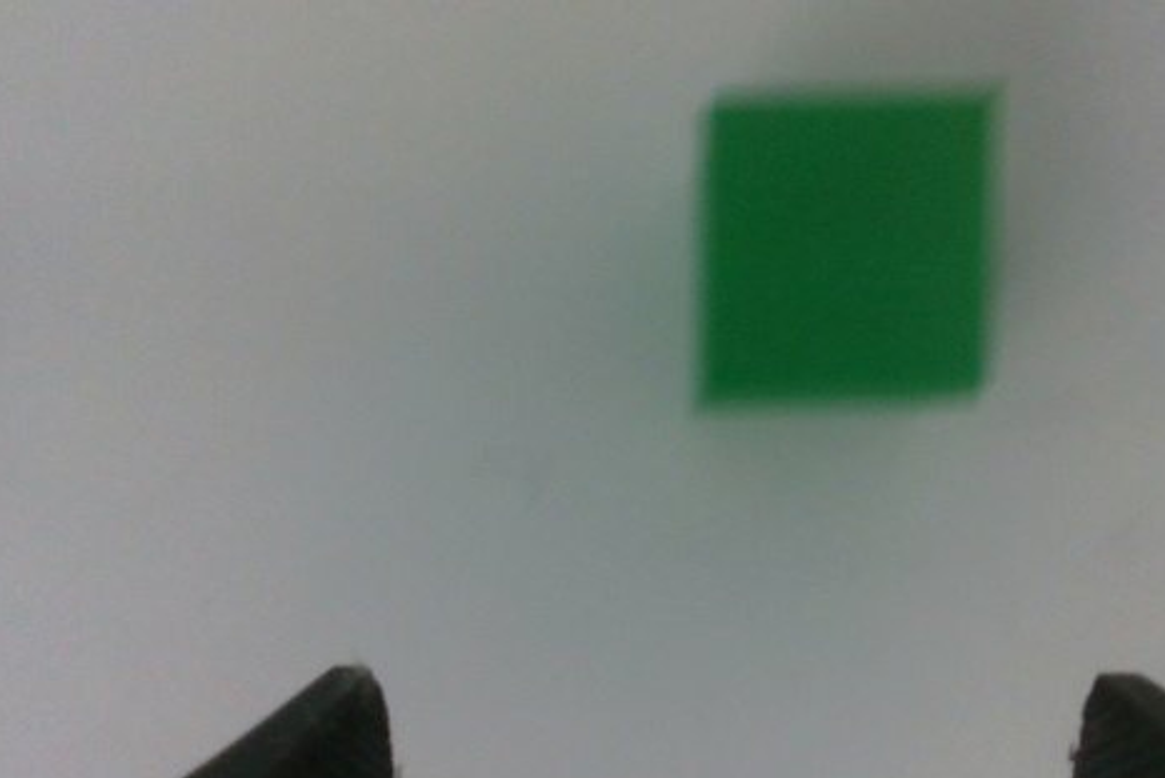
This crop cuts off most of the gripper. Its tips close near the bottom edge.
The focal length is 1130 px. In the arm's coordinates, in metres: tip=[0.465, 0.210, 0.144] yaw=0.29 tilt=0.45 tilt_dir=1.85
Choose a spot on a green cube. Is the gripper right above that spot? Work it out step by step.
Green cube: pixel (846, 176)
Spot straight below the gripper: (695, 661)
Error right in the image ≈ 0.025 m
Error up in the image ≈ 0.087 m
Image right, in the arm's axes = (cos(yaw), sin(yaw)) = (cos(0.29), sin(0.29)) = (0.958, 0.286)
Image up, in the arm's axes = (-sin(yaw), cos(yaw)) = (-0.286, 0.958)
Move = error right · image right + error up · image up = 0.025 · (0.958, 0.286) + 0.087 · (-0.286, 0.958) = (-0.001, 0.090) m
New position = tip + move = (0.465, 0.210) + (-0.001, 0.090) = (0.464, 0.300) m
Distance to move = √((-0.001)² + 0.090²) = 0.090 m
Lined up (within 0.02 m)? 0.090 ≥ 0.02, so no
